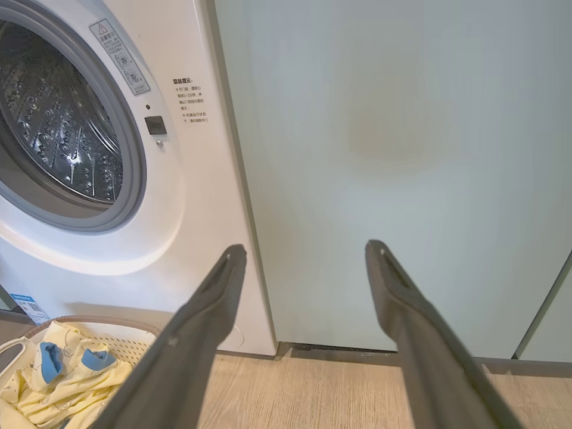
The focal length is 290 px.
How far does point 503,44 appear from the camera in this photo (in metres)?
0.244

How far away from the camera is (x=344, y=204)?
363 millimetres

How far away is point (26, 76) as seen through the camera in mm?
447

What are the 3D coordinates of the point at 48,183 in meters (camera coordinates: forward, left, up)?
(0.528, 0.417, 0.054)

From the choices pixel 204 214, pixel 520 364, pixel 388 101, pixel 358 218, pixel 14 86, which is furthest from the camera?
pixel 520 364

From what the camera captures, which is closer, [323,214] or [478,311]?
[323,214]

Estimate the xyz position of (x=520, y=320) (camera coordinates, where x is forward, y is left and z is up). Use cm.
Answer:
(41.5, -35.9, -16.4)

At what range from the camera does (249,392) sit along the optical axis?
1.834ft

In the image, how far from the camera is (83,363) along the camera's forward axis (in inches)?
20.51

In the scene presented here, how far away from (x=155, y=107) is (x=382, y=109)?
0.869 ft

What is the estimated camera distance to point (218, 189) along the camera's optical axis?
1.264ft

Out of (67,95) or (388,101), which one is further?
(67,95)

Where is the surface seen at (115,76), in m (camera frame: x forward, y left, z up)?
(0.348, 0.199, 0.161)

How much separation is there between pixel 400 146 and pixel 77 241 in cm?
55.1

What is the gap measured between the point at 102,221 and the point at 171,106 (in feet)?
0.873

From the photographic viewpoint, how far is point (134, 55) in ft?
1.072

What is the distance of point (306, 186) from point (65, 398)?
1.841 ft

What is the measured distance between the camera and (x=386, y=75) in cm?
27.6

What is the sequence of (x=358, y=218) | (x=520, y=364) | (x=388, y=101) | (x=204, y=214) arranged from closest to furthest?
1. (x=388, y=101)
2. (x=358, y=218)
3. (x=204, y=214)
4. (x=520, y=364)

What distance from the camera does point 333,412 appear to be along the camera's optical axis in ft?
1.675

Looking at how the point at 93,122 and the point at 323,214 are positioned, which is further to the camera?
the point at 93,122

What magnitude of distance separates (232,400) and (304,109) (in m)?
0.534

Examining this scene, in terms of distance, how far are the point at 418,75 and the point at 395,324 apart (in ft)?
0.889
